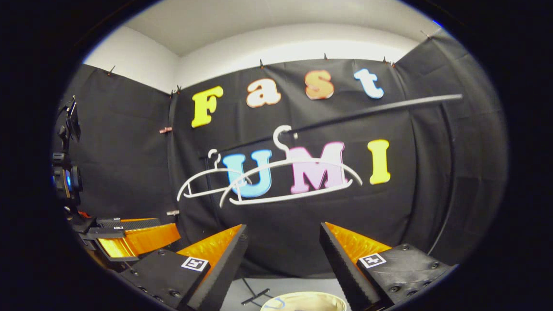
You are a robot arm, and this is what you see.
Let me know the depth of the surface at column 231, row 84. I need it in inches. around 38.6 inches
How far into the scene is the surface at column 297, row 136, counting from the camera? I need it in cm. around 87.4 centimeters
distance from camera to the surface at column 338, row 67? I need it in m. around 0.891 meters
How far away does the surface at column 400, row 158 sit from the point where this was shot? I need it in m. around 0.753 meters
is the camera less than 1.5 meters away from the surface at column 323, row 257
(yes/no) yes
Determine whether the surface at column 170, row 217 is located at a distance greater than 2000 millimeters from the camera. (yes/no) no
